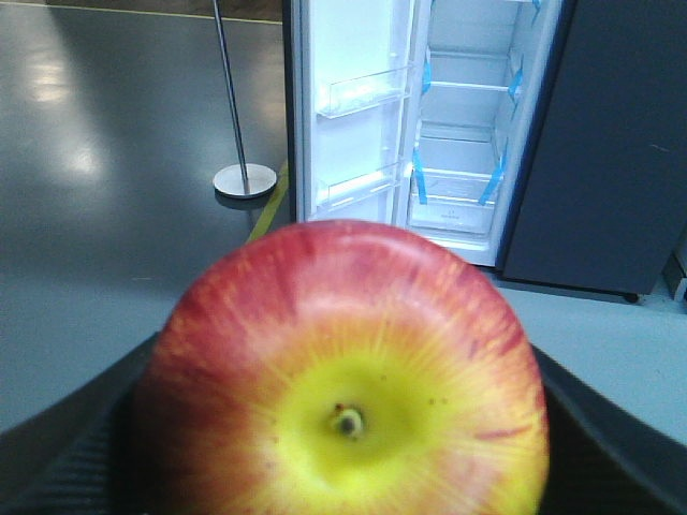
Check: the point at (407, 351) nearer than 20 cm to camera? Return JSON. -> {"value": true}
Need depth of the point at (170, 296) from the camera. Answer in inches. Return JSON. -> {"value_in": 69.1}
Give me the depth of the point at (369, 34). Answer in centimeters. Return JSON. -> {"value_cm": 130.8}
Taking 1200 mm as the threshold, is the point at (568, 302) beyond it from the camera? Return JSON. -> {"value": true}
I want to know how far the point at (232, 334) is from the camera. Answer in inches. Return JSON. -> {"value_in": 3.3}
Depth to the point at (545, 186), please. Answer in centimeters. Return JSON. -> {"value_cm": 157.1}
